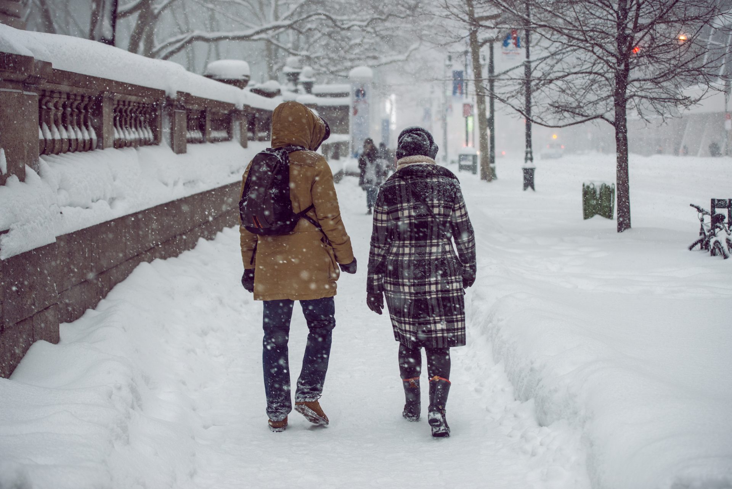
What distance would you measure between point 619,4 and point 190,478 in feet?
33.0

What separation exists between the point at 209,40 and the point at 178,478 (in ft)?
69.7

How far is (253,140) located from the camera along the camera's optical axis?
13.3m

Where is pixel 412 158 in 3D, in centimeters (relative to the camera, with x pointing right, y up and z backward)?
(29, 54, -396)

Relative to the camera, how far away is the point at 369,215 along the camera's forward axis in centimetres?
1487

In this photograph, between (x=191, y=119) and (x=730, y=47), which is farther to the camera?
(x=730, y=47)

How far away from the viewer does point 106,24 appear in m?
13.3

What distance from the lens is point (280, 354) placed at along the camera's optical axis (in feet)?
13.1

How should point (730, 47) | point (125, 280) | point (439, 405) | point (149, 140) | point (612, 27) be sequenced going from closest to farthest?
point (439, 405)
point (125, 280)
point (149, 140)
point (612, 27)
point (730, 47)

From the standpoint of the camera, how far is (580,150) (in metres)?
72.3

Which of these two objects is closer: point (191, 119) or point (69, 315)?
point (69, 315)

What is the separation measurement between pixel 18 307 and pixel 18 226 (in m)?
0.46

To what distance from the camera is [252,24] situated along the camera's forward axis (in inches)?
1168

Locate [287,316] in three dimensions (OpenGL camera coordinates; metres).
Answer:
(-0.50, -0.45, -3.97)

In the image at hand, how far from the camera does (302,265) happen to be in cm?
384

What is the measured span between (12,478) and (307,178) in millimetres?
2168

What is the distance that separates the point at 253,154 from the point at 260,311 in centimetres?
605

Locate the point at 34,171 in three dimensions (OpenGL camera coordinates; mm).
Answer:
(-2154, 472, -4094)

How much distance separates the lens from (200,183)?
28.0 ft

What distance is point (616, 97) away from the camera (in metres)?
10.6

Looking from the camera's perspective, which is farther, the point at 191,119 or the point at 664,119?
the point at 664,119

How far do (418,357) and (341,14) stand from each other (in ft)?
79.3

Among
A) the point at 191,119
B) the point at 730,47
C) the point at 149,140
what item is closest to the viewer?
the point at 149,140
